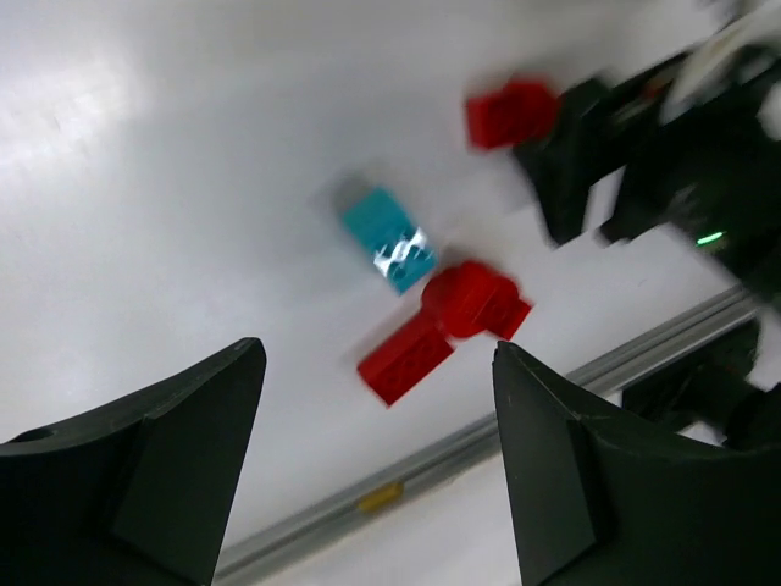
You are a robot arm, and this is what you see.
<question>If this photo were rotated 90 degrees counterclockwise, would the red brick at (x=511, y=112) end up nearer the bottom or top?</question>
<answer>top</answer>
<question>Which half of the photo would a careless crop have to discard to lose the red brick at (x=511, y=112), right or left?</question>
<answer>right</answer>
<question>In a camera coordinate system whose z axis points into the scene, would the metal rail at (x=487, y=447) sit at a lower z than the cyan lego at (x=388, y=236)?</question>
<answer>no</answer>
